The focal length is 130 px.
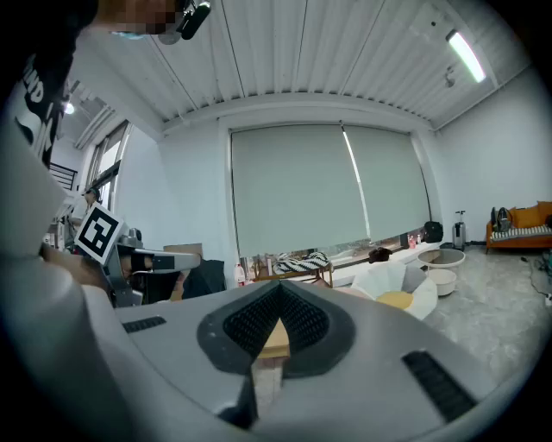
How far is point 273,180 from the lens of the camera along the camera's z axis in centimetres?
162.3

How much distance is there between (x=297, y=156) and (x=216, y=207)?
122.3 cm

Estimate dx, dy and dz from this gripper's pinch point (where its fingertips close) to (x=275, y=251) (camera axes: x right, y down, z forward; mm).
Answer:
(-52, 381, 1439)

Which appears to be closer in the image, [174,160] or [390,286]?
[390,286]

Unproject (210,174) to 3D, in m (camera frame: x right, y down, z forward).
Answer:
(-0.864, -0.506, 1.440)

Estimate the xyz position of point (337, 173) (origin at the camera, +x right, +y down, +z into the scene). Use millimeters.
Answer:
(781, -587, 1642)

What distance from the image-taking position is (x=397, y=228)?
1.58 meters

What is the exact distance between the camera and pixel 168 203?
140.6cm

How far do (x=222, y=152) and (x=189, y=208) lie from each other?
0.81m

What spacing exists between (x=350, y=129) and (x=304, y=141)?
33.36 inches

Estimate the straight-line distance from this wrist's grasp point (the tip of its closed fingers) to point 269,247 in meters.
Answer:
1.49

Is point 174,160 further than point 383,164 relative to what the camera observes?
No

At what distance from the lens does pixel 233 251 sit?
142.4 cm

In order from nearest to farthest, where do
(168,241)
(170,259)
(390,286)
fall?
1. (170,259)
2. (390,286)
3. (168,241)

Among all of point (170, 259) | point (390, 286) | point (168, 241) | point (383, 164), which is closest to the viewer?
point (170, 259)

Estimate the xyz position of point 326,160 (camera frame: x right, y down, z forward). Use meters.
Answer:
(0.635, -0.772, 1.657)

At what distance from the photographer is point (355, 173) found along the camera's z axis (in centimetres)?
164.7

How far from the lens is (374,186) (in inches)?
64.30

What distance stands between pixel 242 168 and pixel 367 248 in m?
2.17

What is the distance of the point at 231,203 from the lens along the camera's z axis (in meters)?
1.57

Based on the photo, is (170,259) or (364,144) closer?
(170,259)

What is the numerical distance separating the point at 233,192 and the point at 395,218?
2386 millimetres

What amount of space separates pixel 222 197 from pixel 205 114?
1303 mm

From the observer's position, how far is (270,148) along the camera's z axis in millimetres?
1666

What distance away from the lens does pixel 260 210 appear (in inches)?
62.57

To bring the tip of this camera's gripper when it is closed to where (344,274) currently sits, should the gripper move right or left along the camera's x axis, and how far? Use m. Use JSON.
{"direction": "right", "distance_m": 0.780}

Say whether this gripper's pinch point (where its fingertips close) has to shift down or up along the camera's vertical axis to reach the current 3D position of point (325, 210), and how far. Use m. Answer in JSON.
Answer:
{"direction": "up", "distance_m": 0.127}
